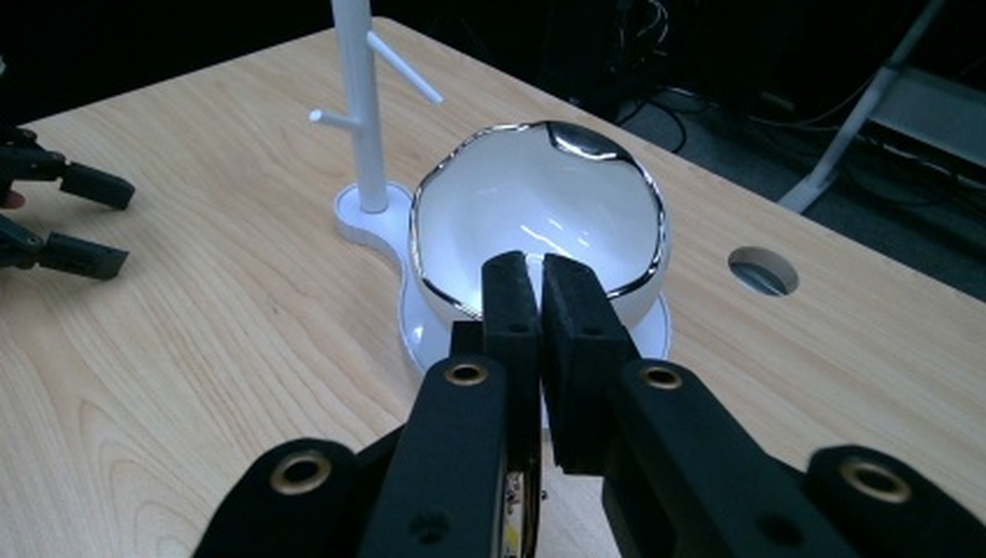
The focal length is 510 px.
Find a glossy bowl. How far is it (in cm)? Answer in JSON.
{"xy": [538, 191], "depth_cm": 31.4}
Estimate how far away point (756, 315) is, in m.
0.34
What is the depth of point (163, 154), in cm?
42.7
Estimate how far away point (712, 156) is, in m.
1.60
